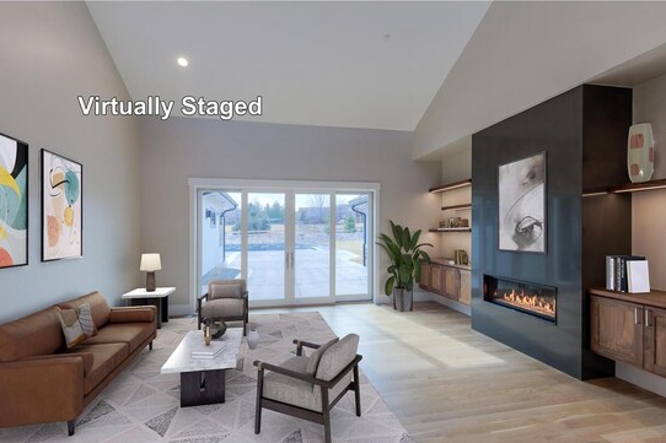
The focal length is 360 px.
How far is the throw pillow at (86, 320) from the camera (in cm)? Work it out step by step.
Endpoints: (82, 303), (90, 336)
Physical size ≈ 35.8 cm
Apparent size = √((90 − 82)² + (336 − 303)²) = 34 px
Depth = focal length × physical size ÷ apparent size = 360 × 35.8 ÷ 34 = 379.1 cm
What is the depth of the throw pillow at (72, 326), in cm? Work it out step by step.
Endpoints: (59, 308), (70, 348)
Physical size ≈ 41.0 cm
Apparent size = √((70 − 59)² + (348 − 308)²) = 41 px
Depth = focal length × physical size ÷ apparent size = 360 × 41.0 ÷ 41 = 360.0 cm
